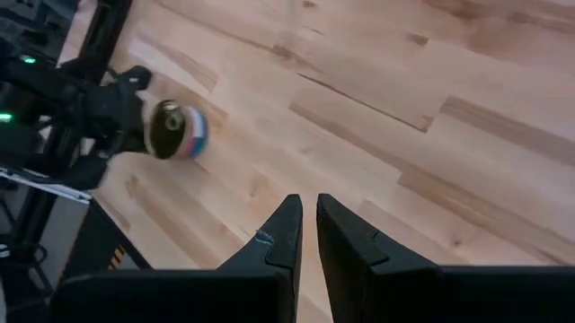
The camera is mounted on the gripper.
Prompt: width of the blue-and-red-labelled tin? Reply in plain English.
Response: About 8.4 centimetres, judging by the image.

